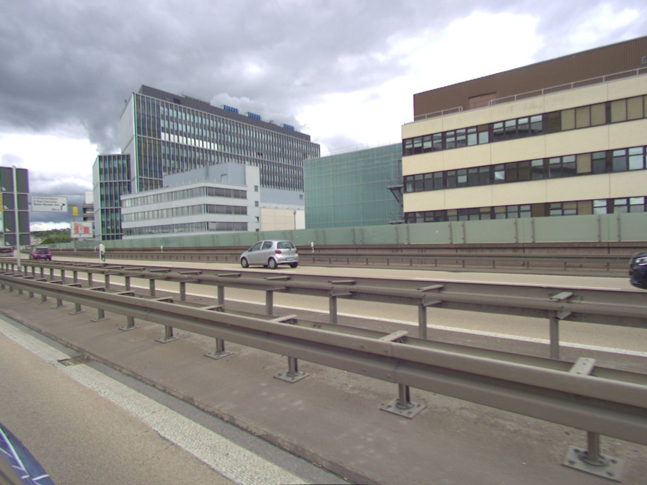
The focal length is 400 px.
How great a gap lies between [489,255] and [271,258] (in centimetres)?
1014

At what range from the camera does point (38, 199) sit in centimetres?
6020

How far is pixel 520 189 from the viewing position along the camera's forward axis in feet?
131

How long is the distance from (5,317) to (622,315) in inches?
432

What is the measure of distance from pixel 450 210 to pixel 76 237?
55.9 meters

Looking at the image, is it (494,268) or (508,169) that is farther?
(508,169)

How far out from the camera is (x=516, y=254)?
1590cm

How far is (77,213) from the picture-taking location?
209 feet

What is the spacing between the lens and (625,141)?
34.7m

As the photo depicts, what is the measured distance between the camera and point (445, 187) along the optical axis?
1758 inches

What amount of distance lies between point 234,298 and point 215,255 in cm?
2253

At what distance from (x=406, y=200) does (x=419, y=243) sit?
1094 inches

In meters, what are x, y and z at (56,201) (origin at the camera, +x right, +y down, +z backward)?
(-40.59, -6.02, -61.67)

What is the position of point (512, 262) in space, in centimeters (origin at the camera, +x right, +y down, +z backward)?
(815, 86, -1735)

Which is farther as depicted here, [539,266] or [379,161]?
[379,161]

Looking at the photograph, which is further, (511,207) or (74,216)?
(74,216)

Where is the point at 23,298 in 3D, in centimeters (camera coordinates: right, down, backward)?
(-821, 148, -1112)

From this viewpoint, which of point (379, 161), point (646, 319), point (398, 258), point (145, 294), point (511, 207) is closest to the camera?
point (646, 319)

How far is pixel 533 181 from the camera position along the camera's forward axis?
39.1 metres

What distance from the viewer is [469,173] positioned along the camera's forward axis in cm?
4294

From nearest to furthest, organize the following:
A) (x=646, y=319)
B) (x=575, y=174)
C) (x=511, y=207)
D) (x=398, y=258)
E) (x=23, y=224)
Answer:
1. (x=646, y=319)
2. (x=23, y=224)
3. (x=398, y=258)
4. (x=511, y=207)
5. (x=575, y=174)

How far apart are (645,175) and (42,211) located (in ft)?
243

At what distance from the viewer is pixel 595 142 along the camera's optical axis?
118ft
